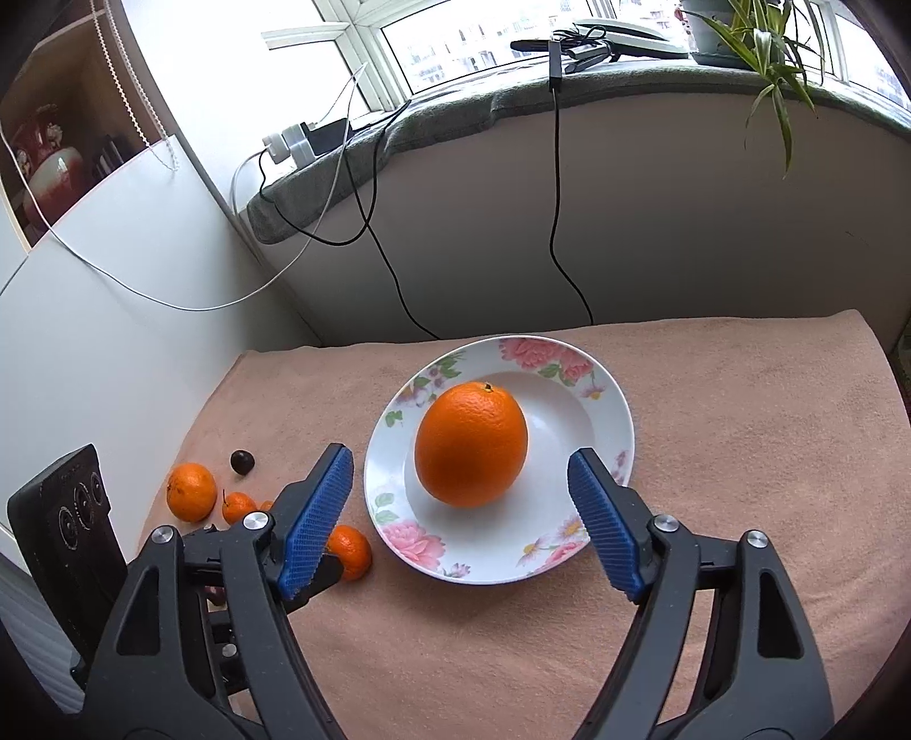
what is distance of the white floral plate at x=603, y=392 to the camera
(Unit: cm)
21.1 cm or so.
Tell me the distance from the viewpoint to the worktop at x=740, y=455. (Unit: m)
Maybe 0.165 m.
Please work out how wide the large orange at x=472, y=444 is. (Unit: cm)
Probably around 6.2 cm.
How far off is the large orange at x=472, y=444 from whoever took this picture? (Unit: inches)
Maybe 7.0 in.
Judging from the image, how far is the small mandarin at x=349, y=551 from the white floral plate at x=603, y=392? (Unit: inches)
Roughly 7.7 in.
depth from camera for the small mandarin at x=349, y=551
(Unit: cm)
That's 20.0 cm.
